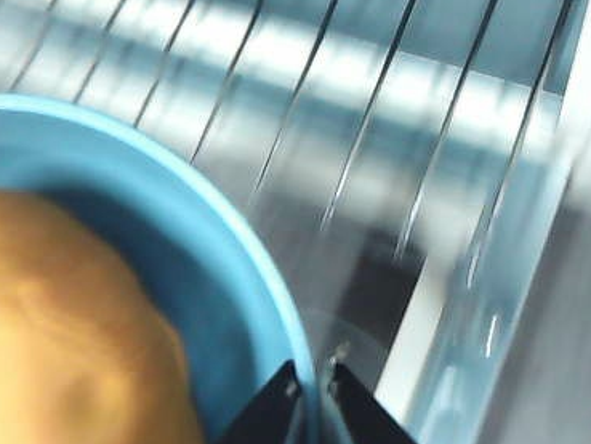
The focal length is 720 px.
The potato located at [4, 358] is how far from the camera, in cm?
Roughly 12.2 cm.
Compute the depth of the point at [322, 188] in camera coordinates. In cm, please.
Roughly 29.4 cm.
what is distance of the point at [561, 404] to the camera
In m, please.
Roughly 0.250 m.
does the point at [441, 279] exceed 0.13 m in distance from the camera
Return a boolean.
True
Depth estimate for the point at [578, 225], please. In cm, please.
Roughly 26.5 cm.
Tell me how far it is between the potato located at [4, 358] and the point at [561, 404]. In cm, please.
Roughly 19.5 cm.
